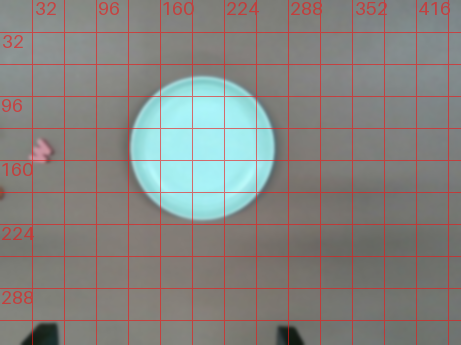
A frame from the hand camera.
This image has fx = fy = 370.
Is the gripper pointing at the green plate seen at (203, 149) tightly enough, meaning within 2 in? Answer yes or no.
no
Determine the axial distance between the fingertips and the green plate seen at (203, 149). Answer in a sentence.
The forward distance from the fingertips along the gripper's pointing direction to the green plate seen at (203, 149) is 15.1 in.
